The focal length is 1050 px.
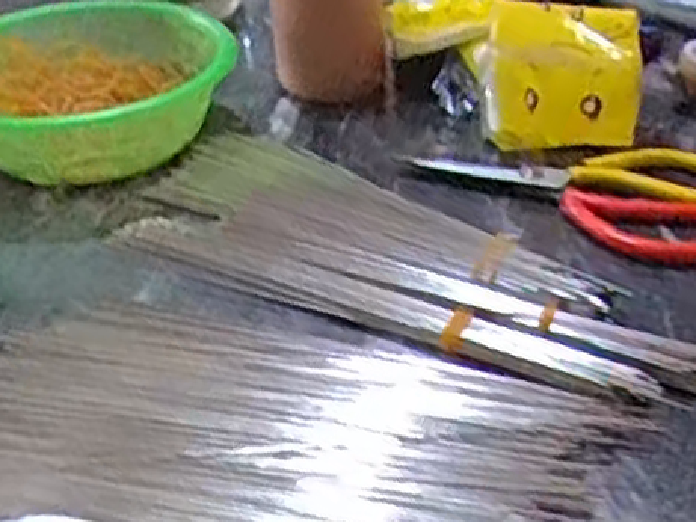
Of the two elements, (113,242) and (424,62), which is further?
(424,62)

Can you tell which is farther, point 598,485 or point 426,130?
point 426,130

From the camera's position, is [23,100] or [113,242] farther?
[23,100]

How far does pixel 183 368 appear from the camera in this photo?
0.520m

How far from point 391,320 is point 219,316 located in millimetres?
95

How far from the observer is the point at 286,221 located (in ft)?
2.010

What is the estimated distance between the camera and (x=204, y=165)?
701 mm

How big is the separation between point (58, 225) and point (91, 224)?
0.070 feet

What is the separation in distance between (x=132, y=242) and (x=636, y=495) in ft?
1.118

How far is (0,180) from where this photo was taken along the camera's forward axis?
706 mm

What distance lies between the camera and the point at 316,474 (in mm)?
439

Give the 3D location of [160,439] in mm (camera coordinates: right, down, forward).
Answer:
(-81, 78, 471)

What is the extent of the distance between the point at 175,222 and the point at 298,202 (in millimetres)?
76

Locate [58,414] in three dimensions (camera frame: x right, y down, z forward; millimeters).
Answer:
(-130, 69, 490)

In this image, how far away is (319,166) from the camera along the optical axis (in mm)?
656

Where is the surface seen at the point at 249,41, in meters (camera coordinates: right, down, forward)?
(-0.096, -0.216, 1.035)

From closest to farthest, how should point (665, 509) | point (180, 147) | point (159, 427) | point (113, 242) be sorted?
1. point (665, 509)
2. point (159, 427)
3. point (113, 242)
4. point (180, 147)

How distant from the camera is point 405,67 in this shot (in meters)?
0.814

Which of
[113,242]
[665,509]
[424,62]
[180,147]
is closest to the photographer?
[665,509]

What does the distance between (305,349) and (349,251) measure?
3.28 inches

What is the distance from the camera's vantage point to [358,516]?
417 mm

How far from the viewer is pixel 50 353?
21.20 inches

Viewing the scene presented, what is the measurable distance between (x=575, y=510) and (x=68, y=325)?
0.944 feet
